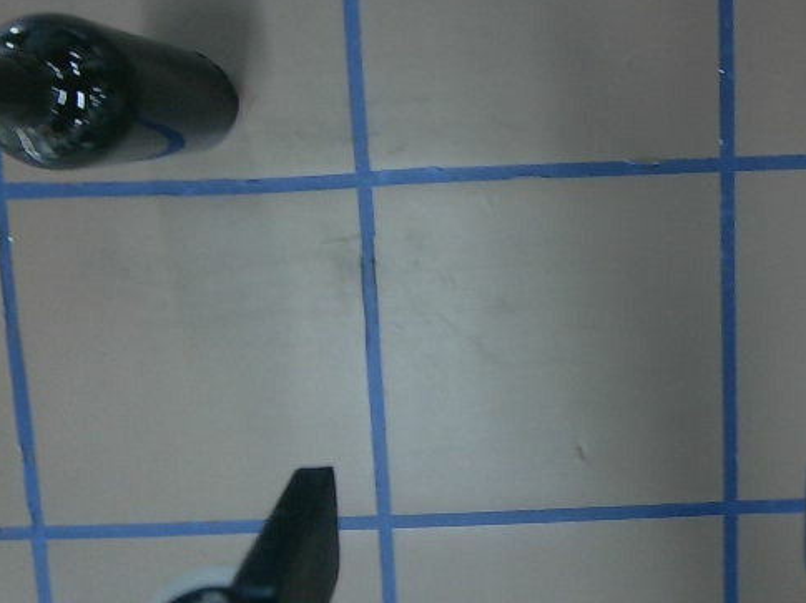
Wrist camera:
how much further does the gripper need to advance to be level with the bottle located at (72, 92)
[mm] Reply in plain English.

Along the gripper's pointing direction, the bottle located at (72, 92) lies ahead of the fingertips by 186 millimeters.

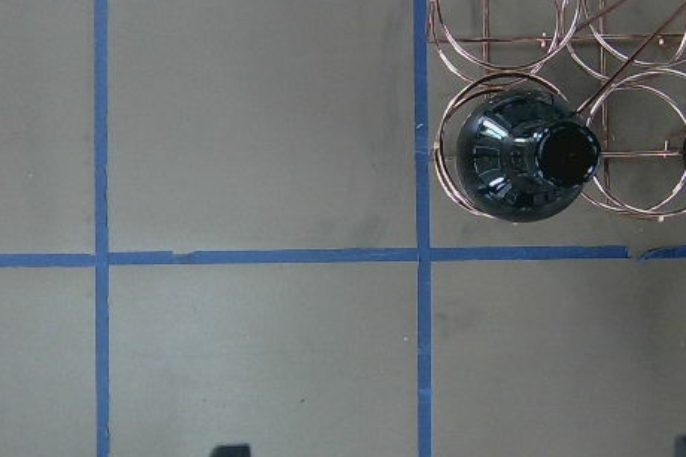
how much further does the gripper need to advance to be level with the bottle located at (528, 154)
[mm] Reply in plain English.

Along the gripper's pointing direction, the bottle located at (528, 154) lies ahead of the fingertips by 123 millimeters.

